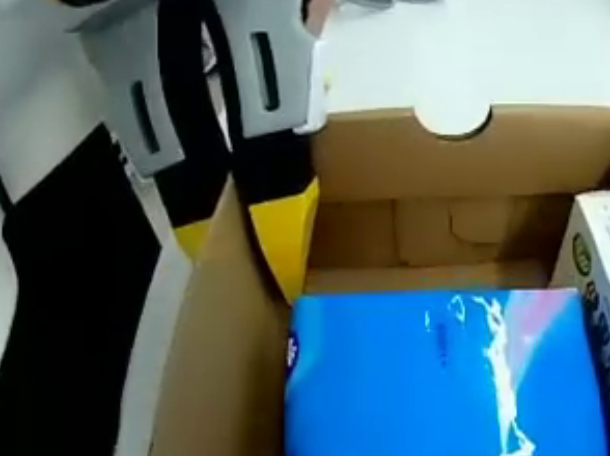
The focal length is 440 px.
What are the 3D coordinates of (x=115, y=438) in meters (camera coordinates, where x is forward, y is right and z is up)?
(0.187, -0.102, -0.096)

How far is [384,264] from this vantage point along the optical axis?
0.690 feet

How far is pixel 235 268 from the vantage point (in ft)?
0.465

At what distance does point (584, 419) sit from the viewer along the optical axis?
0.093 metres

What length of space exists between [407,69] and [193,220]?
0.943 feet

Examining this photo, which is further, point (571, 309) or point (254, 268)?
point (254, 268)

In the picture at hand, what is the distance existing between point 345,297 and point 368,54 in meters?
0.334

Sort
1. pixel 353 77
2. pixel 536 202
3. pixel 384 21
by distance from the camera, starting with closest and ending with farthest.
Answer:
pixel 536 202 → pixel 353 77 → pixel 384 21

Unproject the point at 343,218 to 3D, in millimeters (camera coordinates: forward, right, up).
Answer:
(190, 17, 4)

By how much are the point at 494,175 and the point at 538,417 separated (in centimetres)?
9.7

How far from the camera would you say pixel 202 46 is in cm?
14.5

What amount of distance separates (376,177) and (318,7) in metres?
0.070

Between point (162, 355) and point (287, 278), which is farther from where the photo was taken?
point (162, 355)

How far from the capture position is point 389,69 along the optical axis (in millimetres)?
377

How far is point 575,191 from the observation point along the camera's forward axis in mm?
156

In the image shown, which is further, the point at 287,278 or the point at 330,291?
the point at 330,291

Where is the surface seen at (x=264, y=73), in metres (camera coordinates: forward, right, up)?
(0.135, -0.015, 0.049)

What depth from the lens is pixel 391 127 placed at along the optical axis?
154mm

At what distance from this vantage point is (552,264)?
18.9 cm

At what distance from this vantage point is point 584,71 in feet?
1.101

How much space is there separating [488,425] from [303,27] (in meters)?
0.129

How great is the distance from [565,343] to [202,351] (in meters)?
0.106

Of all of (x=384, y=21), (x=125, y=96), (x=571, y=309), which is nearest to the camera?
(x=571, y=309)
